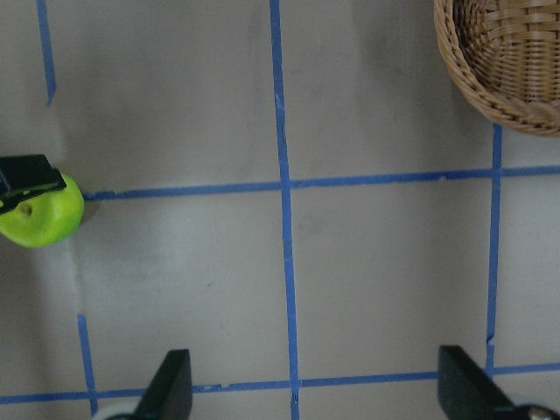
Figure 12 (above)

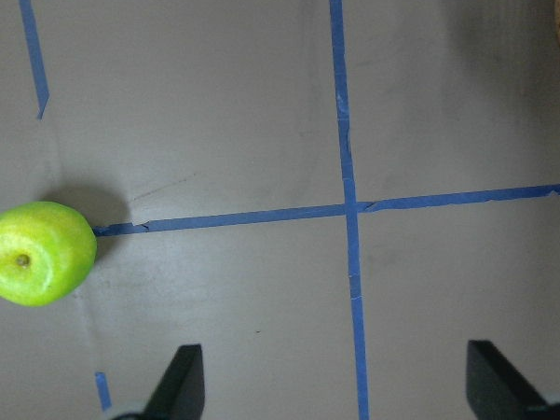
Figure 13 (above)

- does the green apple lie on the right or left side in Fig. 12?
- Left
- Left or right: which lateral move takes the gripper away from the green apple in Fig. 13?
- Right
